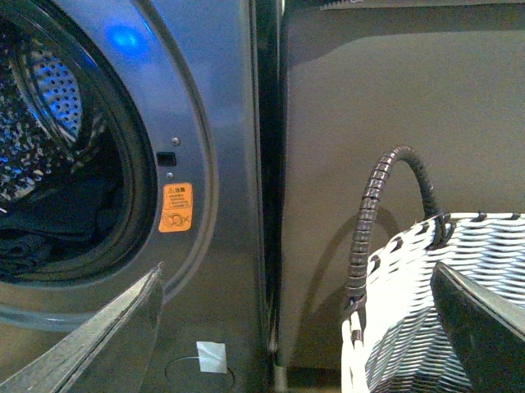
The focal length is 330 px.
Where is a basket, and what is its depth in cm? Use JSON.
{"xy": [398, 350], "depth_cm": 38.4}
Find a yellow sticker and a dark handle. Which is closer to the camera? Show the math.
Yellow sticker: at (177, 206), depth: about 34.4 cm
Dark handle: at (402, 153), depth: about 23.0 cm
Depths: 23.0 < 34.4
Closer: dark handle
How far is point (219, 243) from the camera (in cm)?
35.8
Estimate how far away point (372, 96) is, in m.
0.291
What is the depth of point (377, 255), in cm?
24.3
